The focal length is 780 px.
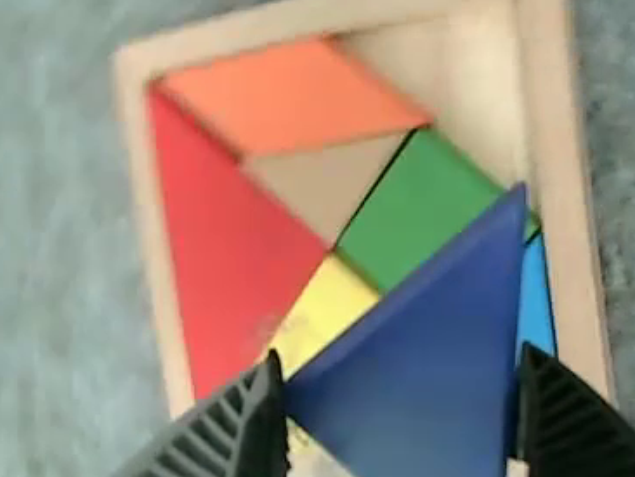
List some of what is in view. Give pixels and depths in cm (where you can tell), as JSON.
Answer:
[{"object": "green square", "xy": [422, 207], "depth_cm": 18.1}, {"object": "orange parallelogram", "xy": [294, 96], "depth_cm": 19.1}, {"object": "dark blue triangle", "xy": [422, 399]}, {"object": "square wooden tray", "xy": [582, 176], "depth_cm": 16.4}, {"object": "red triangle", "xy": [224, 280], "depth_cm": 20.9}]

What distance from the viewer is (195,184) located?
8.20 inches

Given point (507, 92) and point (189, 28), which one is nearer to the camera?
point (507, 92)

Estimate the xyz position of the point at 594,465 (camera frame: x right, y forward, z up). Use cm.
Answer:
(3.4, 9.3, -2.8)

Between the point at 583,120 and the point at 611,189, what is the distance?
1.6cm

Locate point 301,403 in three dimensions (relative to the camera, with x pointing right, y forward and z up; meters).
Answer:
(-0.002, 0.117, -0.025)

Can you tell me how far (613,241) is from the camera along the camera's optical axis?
170mm

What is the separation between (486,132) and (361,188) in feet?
0.106

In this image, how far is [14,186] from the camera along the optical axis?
0.813ft

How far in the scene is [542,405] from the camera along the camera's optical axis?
106 mm

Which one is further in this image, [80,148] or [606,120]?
[80,148]

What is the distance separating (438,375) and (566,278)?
68 mm

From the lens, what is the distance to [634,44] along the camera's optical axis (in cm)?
16.3

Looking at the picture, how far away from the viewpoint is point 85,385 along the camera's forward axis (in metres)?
0.247

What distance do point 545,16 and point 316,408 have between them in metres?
0.098

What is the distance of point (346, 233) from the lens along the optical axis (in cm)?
19.1

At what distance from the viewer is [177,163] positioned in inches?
8.27

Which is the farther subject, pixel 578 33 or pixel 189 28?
pixel 189 28
